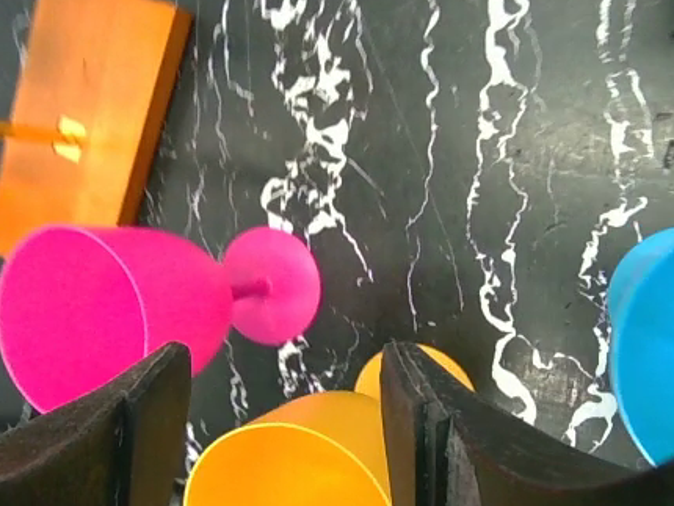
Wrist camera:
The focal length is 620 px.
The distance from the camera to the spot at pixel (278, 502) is two hundred sixty millimetres.
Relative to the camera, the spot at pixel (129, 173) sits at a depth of four hundred seven millimetres.
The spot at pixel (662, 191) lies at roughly three hundred five millimetres from the camera.
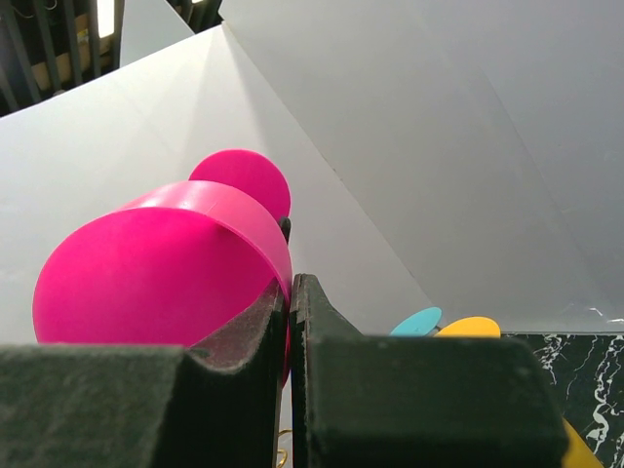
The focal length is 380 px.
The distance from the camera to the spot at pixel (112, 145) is seven hundred twenty-six millimetres.
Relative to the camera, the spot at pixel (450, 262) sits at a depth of eight hundred sixty-seven millimetres.
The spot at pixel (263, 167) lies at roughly two hundred seventy millimetres from the camera.
